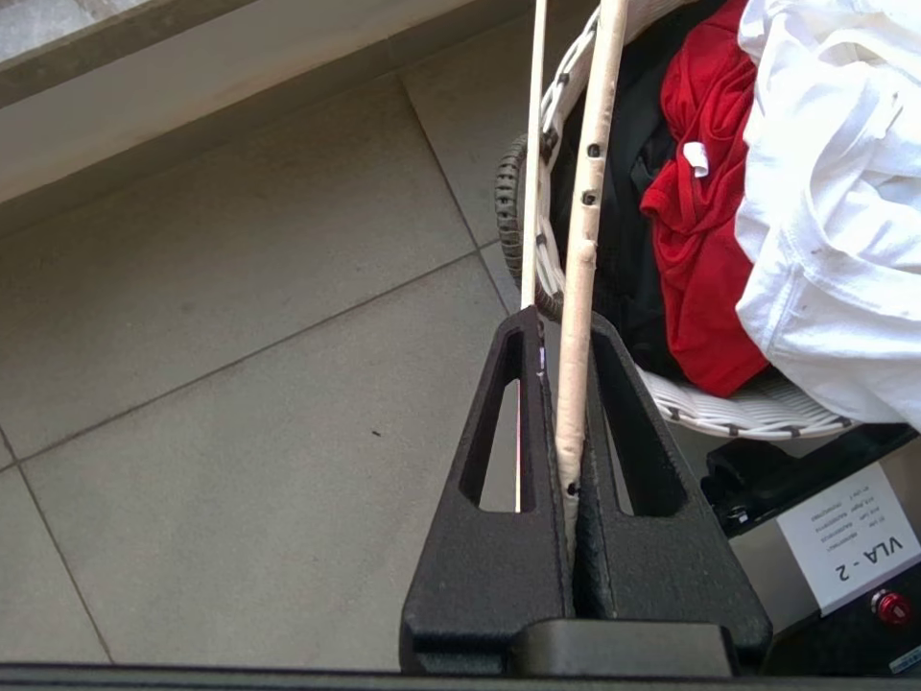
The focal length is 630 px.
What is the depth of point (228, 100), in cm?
64.8
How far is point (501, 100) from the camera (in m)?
0.74
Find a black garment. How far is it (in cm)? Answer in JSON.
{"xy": [639, 142], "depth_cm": 44.4}
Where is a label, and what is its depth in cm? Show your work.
Pixel: (848, 534)
Edges: (799, 564), (903, 512)
Apparent size = √((903 − 799)² + (564 − 512)²) = 116 px
Actual size ≈ 9.7 cm
Distance = focal length × actual size ÷ apparent size = 630 × 9.7 ÷ 116 = 52.7 cm
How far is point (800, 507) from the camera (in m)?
0.52
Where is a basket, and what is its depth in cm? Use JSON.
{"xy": [771, 414], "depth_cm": 45.7}
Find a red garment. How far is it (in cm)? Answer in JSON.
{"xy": [691, 204], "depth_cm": 42.1}
